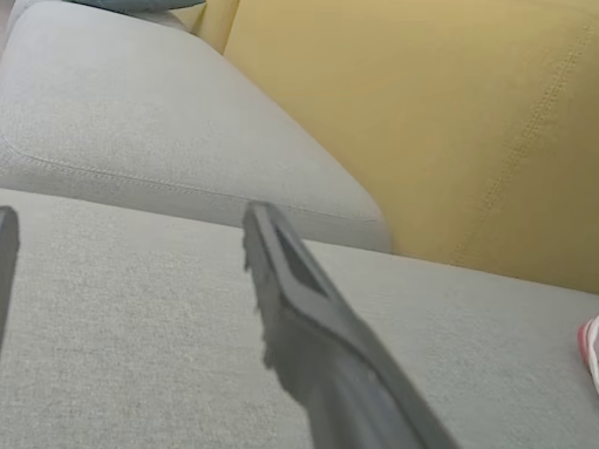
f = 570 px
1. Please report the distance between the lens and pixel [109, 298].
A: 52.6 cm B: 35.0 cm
B
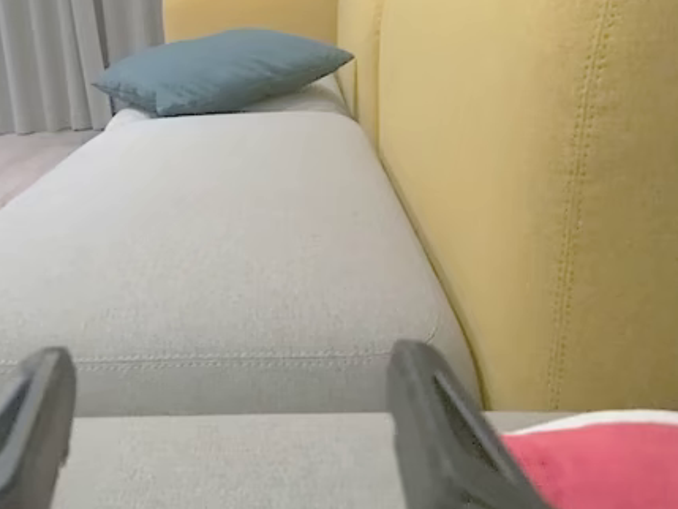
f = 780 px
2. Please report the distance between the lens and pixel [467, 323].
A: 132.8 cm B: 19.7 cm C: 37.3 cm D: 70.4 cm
D
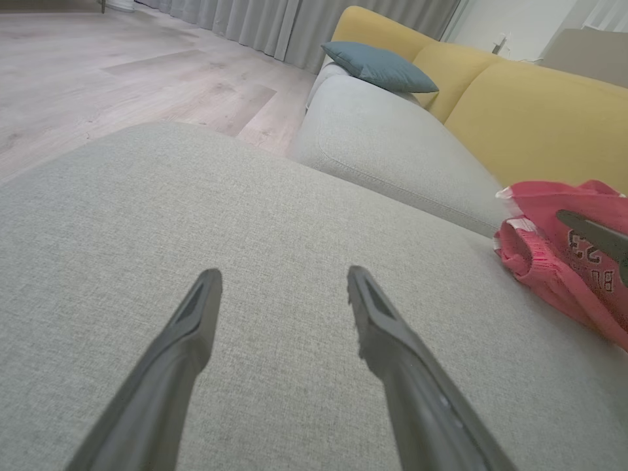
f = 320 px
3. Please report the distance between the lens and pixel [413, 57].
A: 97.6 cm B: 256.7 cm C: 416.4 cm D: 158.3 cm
B
